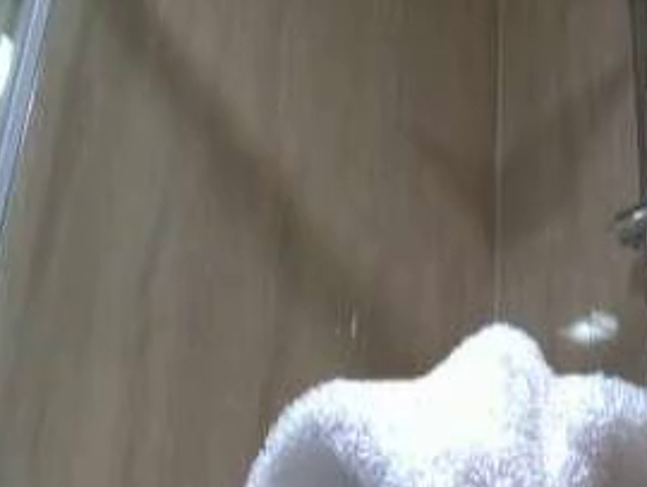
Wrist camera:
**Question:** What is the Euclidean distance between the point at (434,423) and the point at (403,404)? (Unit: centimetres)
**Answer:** Roughly 1 cm.

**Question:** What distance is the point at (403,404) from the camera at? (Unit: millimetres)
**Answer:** Roughly 199 mm.

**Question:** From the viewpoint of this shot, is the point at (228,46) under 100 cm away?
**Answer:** No

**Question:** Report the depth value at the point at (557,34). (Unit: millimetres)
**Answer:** It's 1323 mm away.

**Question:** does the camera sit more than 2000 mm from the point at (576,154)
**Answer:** No

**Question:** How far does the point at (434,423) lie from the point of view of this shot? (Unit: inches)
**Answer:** The camera is 7 in from the point at (434,423).

